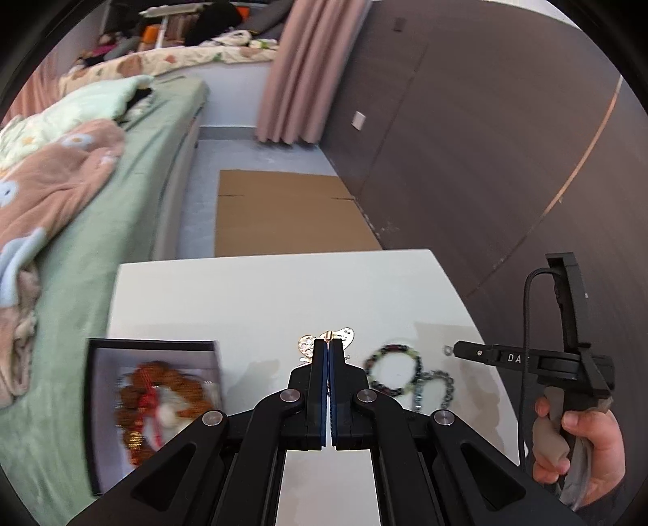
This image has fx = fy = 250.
I'd like the distance from the camera to the point at column 182, row 313. Use meters. A rough figure will do. Answer in a sentence.
The depth is 0.21 meters.
What's the range from the camera to the point at column 296, row 471, in meters? A rough figure will do. Answer in a sentence.
I'd say 0.16 meters.
How far does the dark wall at column 486, row 142 lie from the point of view of this shot, in meters? A rough figure will do. Tell me briefly.
Depth: 0.53 meters.
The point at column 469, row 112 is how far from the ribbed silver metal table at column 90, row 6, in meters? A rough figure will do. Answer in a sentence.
I'd need a view that shows the ribbed silver metal table, and this one doesn't.
Where in the image can you see a white table?
column 259, row 291
